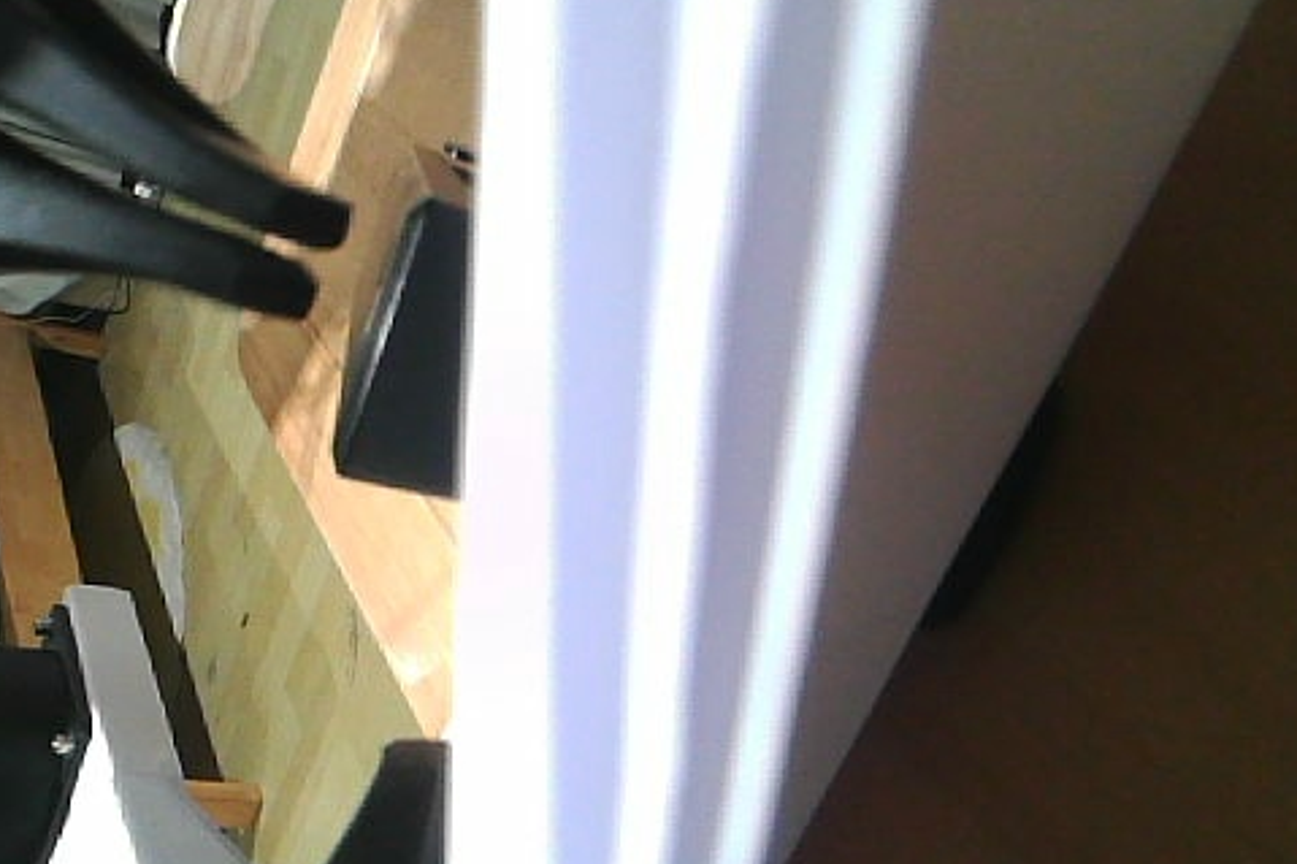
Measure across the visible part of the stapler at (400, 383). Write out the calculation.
Physical size ≈ 2.9 cm
Edges: (395, 488), (409, 213)
Size in the image = √((409 - 395)² + (488 - 213)²) = 275 px
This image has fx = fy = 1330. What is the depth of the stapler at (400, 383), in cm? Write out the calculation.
Distance = focal length × physical size / size in the image = 1330 × 2.9 / 275 = 14.0 cm
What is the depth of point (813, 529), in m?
0.061
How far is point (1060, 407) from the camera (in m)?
0.176
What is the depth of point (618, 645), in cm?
6.1
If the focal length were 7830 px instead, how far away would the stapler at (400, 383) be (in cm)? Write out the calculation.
Distance = focal length × physical size / size in the image = 7830 × 2.9 / 275 = 82.6 cm
